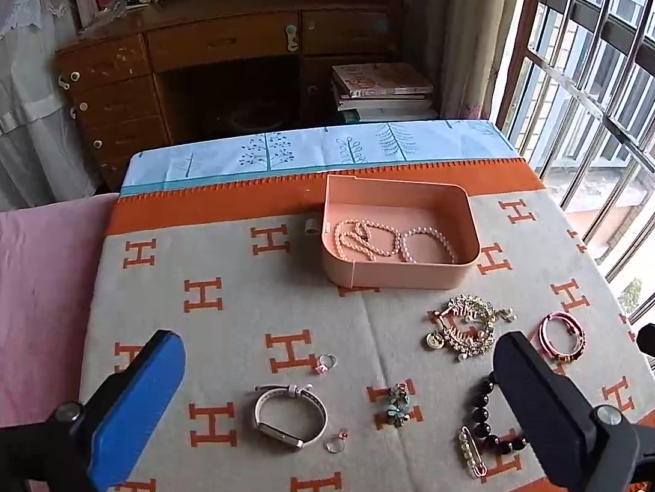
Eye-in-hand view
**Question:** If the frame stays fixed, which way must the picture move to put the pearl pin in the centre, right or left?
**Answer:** Left.

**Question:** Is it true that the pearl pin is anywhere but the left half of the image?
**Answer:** Yes.

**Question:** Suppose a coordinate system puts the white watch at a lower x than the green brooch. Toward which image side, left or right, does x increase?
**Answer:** Right.

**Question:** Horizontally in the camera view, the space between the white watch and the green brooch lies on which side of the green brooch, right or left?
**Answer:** Left.

